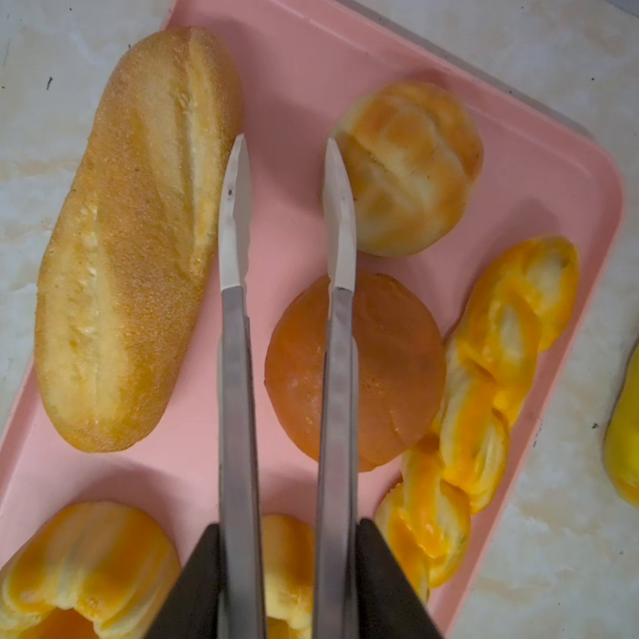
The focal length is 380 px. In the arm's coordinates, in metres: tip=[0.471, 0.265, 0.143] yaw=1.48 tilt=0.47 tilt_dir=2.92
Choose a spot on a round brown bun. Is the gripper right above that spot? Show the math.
Round brown bun: at (395, 331)
Spot straight below the gripper: (265, 427)
Offset right in the picture ≈ 0.058 m
Offset up in the picture ≈ 0.051 m
Picture right, in the arm's axes = (cos(yaw), sin(yaw)) = (cos(1.48), sin(1.48)) = (0.091, 0.996)
Picture up, in the arm's axes = (-sin(yaw), cos(yaw)) = (-0.996, 0.091)
Move = offset right × picture right + offset up × picture up = 0.058 × (0.091, 0.996) + 0.051 × (-0.996, 0.091) = (-0.046, 0.062) m
Target = tip + move = (0.471, 0.265) + (-0.046, 0.062) = (0.425, 0.327) m
Distance to move = √((-0.046)² + 0.062²) = 0.077 m
Lined up (within 0.02 m)? 0.077 ≥ 0.02, so no
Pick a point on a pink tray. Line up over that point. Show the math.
Pink tray: at (316, 55)
Spot straight below the gripper: (265, 427)
Offset right in the picture ≈ 0.028 m
Offset up in the picture ≈ 0.193 m
Picture right, in the arm's axes = (cos(yaw), sin(yaw)) = (cos(1.48), sin(1.48)) = (0.091, 0.996)
Picture up, in the arm's axes = (-sin(yaw), cos(yaw)) = (-0.996, 0.091)
Move = offset right × picture right + offset up × picture up = 0.028 × (0.091, 0.996) + 0.193 × (-0.996, 0.091) = (-0.190, 0.045) m
Target = tip + move = (0.471, 0.265) + (-0.190, 0.045) = (0.281, 0.310) m
Distance to move = √((-0.190)² + 0.045²) = 0.195 m
Already lined up (within 0.02 m)? 0.195 ≥ 0.02, so no
